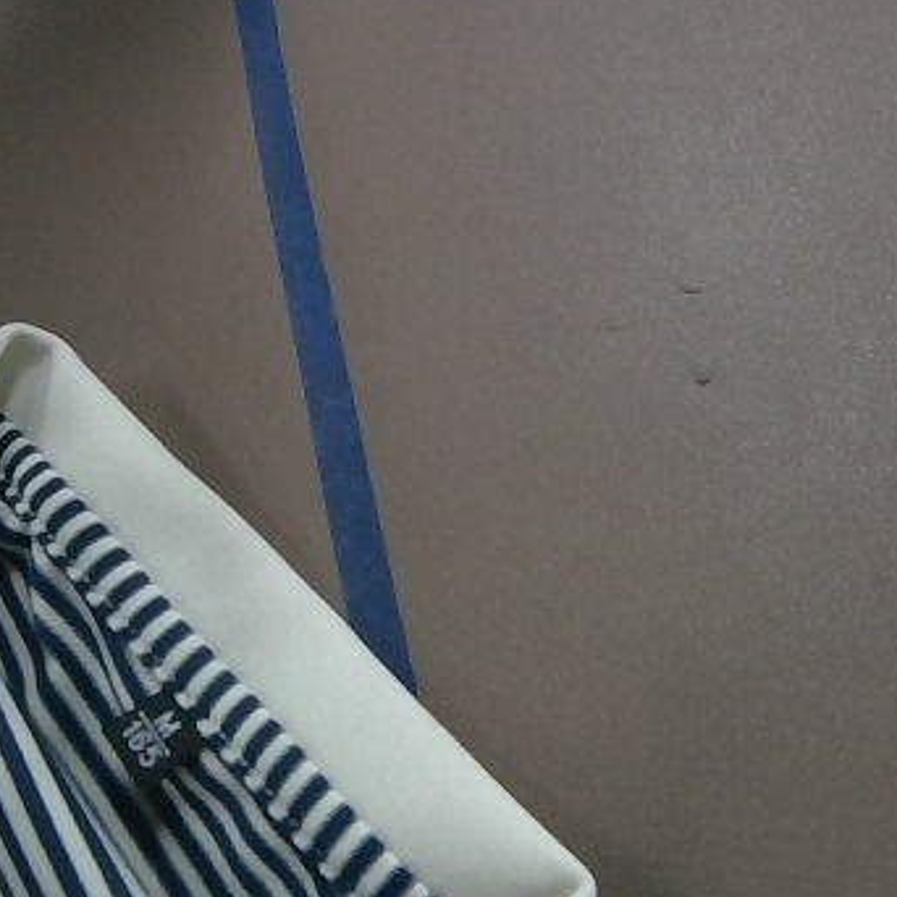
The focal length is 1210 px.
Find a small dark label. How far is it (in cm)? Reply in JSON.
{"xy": [156, 738], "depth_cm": 21.6}
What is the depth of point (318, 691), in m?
0.218
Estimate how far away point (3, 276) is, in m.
0.284
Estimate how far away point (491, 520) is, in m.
0.235
